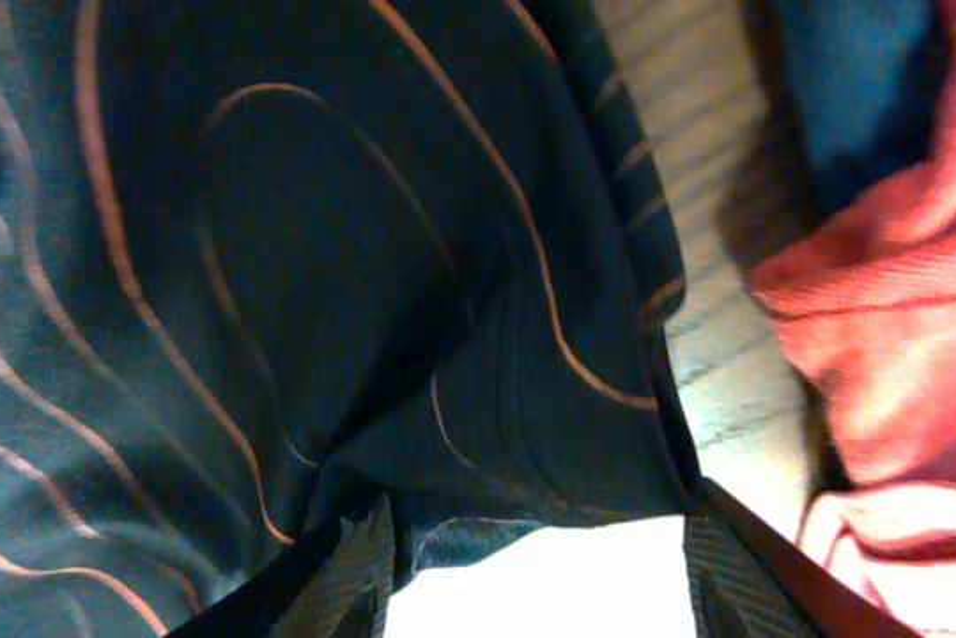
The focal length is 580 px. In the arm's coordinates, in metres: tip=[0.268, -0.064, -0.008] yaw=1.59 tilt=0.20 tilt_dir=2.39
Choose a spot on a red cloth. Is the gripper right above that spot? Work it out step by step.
Red cloth: pixel (933, 302)
Spot straight below the gripper: (526, 503)
Gap right in the image ≈ 0.045 m
Gap up in the image ≈ 0.043 m
Image right, in the arm's axes = (cos(yaw), sin(yaw)) = (cos(1.59), sin(1.59)) = (-0.019, 1.000)
Image up, in the arm's axes = (-sin(yaw), cos(yaw)) = (-1.000, -0.019)
Move = gap right × image right + gap up × image up = 0.045 × (-0.019, 1.000) + 0.043 × (-1.000, -0.019) = (-0.044, 0.044) m
Target = tip + move = (0.268, -0.064) + (-0.044, 0.044) = (0.224, -0.020) m
Length of the move = √((-0.044)² + 0.044²) = 0.062 m
Lined up (within 0.02 m)? 0.062 ≥ 0.02, so no
